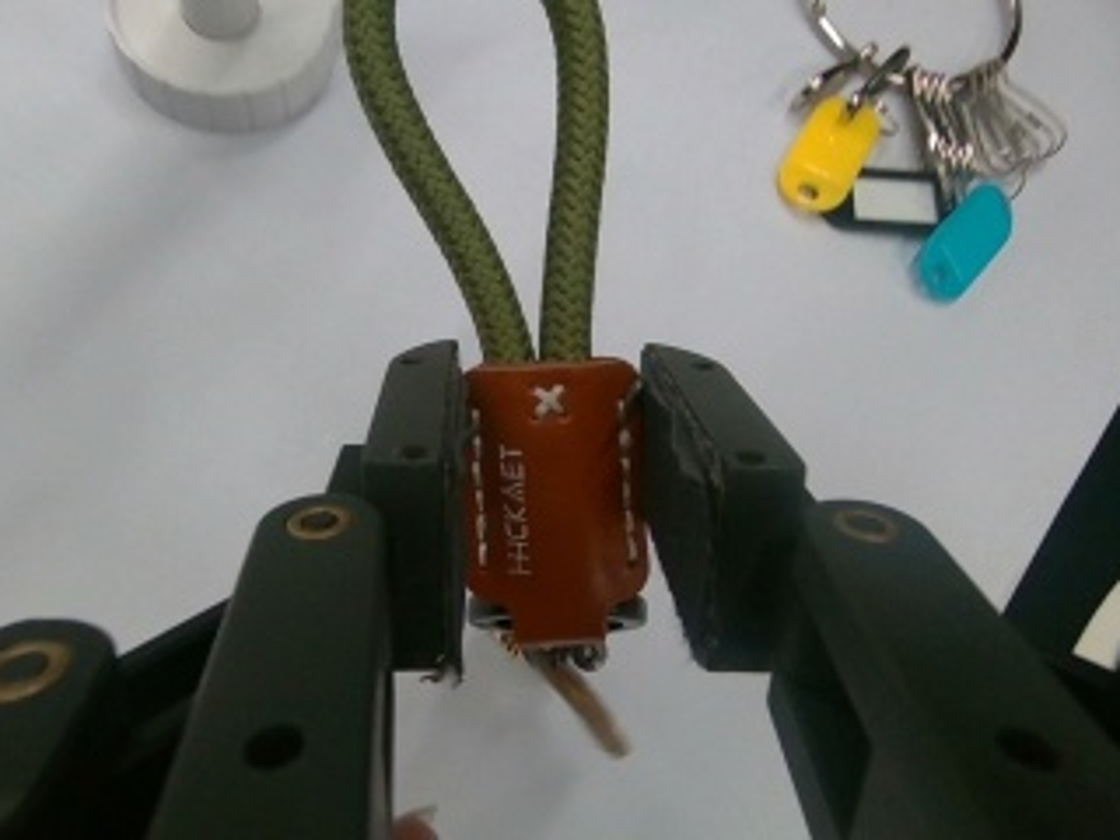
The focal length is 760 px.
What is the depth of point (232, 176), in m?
0.204
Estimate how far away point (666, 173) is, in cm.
22.9
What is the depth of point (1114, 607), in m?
0.297
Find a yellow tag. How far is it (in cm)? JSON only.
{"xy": [831, 148], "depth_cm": 23.5}
